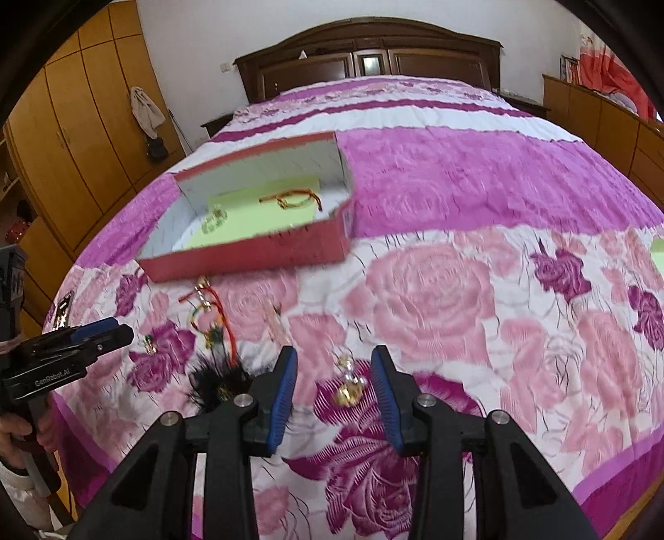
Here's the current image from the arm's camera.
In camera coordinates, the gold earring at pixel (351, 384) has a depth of 16.1cm.
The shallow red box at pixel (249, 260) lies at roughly 24.6cm from the camera.
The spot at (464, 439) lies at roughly 6.3cm from the camera.
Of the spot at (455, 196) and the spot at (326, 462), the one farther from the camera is the spot at (455, 196).
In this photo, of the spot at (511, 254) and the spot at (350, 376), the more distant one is the spot at (511, 254).
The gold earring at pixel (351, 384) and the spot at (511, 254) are 19.9cm apart.
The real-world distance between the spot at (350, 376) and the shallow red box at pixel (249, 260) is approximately 15.2cm.
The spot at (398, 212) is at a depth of 27.4cm.
